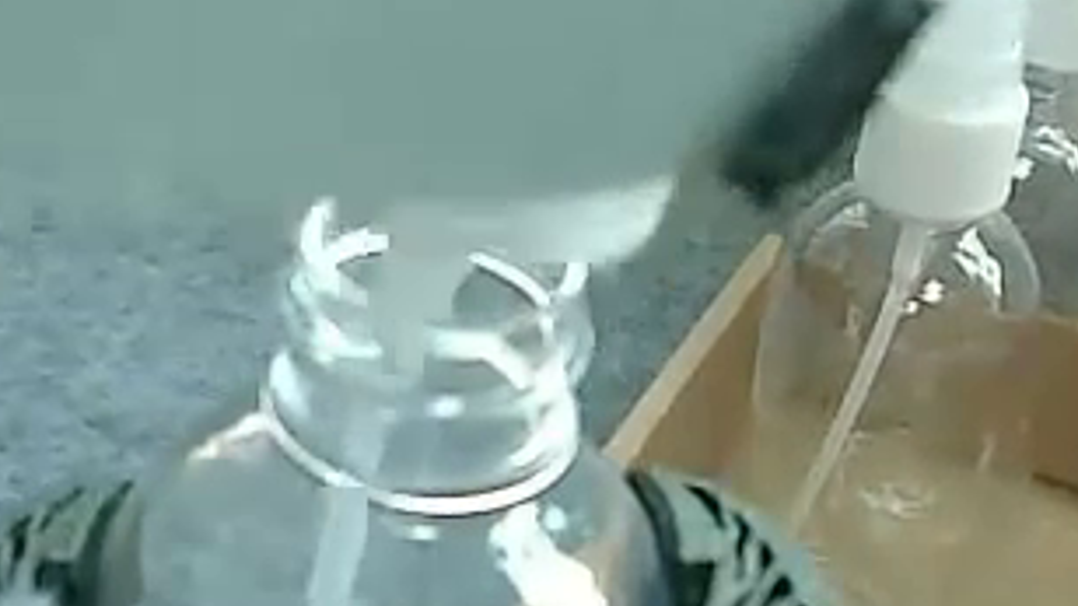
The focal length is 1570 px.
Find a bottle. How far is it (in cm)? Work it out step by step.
Pixel: (904, 292)
Endpoints: (778, 264), (1037, 303)
Size in the image = √((1037 - 778)² + (303 - 264)²) = 262 px
Actual size ≈ 4.0 cm
Distance = focal length × actual size / size in the image = 1570 × 4.0 / 262 = 24.0 cm
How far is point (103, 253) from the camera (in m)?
0.395
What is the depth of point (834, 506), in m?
0.275
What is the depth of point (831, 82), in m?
0.072
